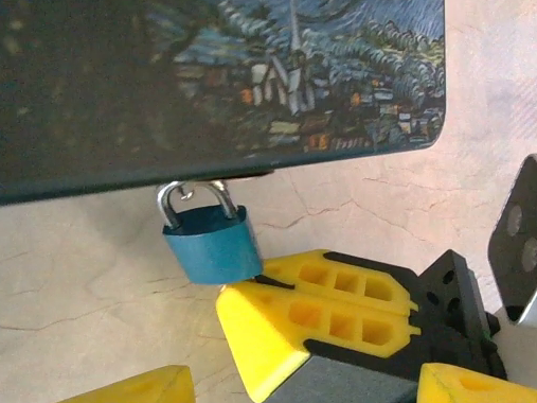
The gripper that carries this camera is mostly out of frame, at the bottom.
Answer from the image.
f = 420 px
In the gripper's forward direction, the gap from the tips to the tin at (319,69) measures 1.2 in.
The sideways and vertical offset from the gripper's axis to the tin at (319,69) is 0.1 in right and 2.5 in up.
